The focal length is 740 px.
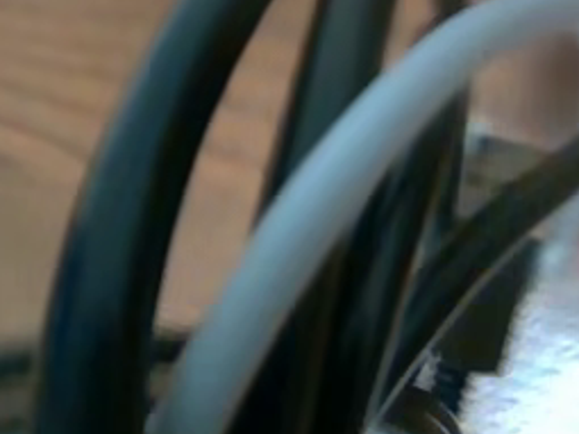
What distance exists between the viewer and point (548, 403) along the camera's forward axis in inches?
6.93

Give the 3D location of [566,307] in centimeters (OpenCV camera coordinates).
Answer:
(5.7, 1.9, 17.0)

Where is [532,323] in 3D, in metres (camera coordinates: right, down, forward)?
(0.052, 0.024, 0.175)

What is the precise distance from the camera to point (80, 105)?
26.7 cm

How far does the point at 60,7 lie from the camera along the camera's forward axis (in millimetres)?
266

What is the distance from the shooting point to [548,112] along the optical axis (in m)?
0.166

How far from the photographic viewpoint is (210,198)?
0.761 ft

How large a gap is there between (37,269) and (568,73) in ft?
0.736

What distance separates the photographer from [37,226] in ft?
0.985

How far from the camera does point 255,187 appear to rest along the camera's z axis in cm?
22.0

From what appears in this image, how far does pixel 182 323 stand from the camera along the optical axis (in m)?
0.250

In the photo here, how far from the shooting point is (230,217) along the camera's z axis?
0.748ft

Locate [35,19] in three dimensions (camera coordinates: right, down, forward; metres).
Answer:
(-0.099, -0.077, 0.276)
